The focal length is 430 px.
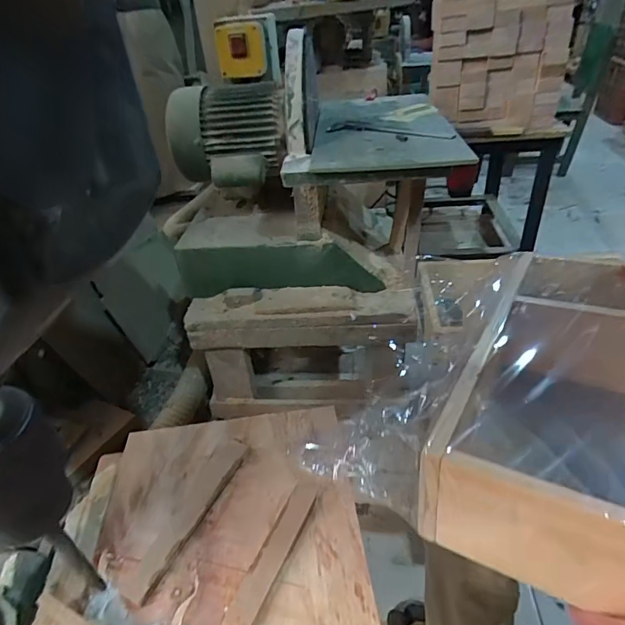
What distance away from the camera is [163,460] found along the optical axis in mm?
476

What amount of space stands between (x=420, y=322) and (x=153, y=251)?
32.11 inches

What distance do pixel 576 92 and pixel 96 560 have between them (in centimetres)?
228.9

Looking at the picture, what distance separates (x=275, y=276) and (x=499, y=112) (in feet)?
2.48

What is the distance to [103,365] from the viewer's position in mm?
1095

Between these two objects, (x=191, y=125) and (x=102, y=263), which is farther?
(x=102, y=263)

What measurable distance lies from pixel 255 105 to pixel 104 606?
2.506ft

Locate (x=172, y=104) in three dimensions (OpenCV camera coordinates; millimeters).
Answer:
(-256, -379, 787)

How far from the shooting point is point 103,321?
1114 millimetres

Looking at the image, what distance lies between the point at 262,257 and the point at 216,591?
1.917ft

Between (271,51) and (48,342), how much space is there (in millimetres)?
825

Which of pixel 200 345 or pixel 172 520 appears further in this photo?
pixel 200 345

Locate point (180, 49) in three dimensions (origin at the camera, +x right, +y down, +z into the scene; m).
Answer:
(-0.681, -1.359, 2.228)

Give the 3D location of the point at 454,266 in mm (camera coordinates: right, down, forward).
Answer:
(282, -92, 868)

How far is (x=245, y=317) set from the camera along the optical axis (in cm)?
82.7

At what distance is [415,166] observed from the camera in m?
0.62

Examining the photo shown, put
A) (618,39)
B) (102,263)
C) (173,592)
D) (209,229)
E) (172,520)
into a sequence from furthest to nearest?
(618,39) > (102,263) > (209,229) > (172,520) > (173,592)

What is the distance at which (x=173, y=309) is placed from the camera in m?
1.28

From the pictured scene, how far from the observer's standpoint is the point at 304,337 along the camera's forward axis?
827 millimetres

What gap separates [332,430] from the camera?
0.48 m

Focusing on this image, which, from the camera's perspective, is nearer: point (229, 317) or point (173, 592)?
point (173, 592)

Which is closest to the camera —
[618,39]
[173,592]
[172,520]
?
[173,592]

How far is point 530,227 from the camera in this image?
1.27 metres
